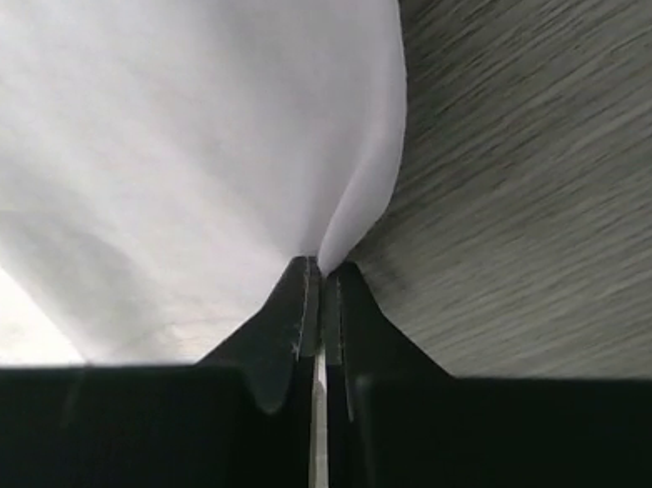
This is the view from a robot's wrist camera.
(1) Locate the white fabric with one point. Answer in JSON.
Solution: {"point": [102, 47]}
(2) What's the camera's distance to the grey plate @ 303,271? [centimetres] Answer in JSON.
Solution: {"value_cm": null}
